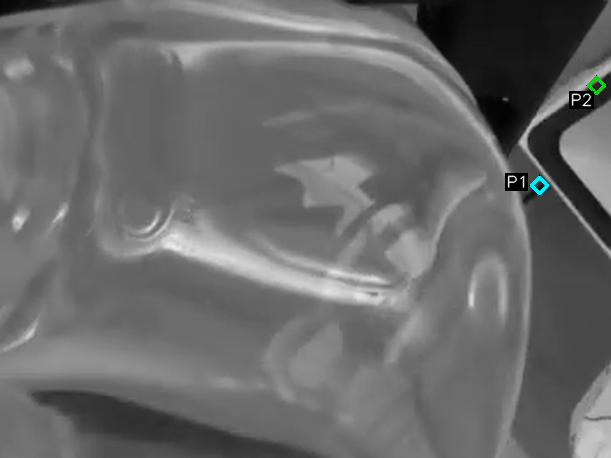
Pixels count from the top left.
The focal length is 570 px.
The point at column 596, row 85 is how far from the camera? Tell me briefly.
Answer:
Around 26.5 cm.
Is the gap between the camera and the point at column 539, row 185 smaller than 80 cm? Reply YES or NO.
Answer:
YES.
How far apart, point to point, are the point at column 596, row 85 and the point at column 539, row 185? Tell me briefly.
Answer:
Approximately 13.2 cm.
